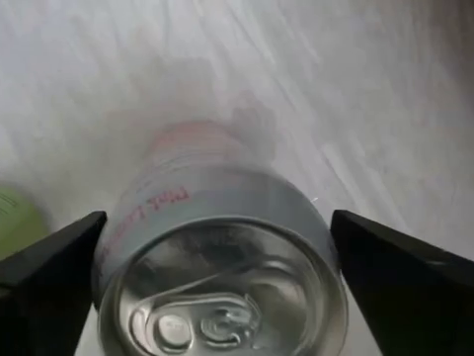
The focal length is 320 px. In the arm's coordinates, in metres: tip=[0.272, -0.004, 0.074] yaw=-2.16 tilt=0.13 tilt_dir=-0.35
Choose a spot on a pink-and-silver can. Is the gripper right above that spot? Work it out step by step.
Pink-and-silver can: at (216, 258)
Spot straight below the gripper: (223, 233)
Error right in the picture ≈ -0.004 m
Error up in the picture ≈ 0.008 m (measured in the arm's xy plane; from this camera angle, the point appears below the landing spot)
Picture right, in the arm's axes = (cos(yaw), sin(yaw)) = (cos(-2.16), sin(-2.16)) = (-0.556, -0.831)
Picture up, in the arm's axes = (-sin(yaw), cos(yaw)) = (0.831, -0.556)
Move = error right · picture right + error up · picture up = -0.004 · (-0.556, -0.831) + 0.008 · (0.831, -0.556) = (0.009, -0.001) m
Goal = tip + move = (0.272, -0.004) + (0.009, -0.001) = (0.281, -0.005) m
Distance to move = √(0.009² + (-0.001)²) = 0.009 m
Lined up (within 0.02 m)? 0.009 < 0.02, so yes
